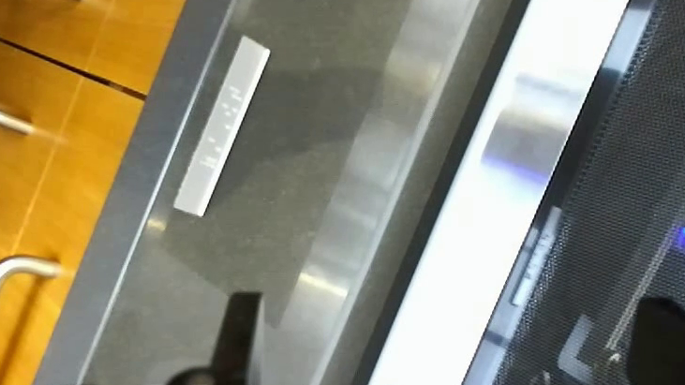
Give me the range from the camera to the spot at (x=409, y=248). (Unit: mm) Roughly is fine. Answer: 378 mm
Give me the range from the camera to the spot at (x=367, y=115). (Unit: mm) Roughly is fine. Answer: 329 mm
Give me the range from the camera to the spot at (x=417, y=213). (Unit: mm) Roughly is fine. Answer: 377 mm
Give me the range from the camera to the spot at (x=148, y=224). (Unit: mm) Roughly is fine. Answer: 253 mm
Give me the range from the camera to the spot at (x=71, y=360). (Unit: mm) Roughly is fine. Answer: 247 mm
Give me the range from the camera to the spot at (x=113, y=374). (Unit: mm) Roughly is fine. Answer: 256 mm
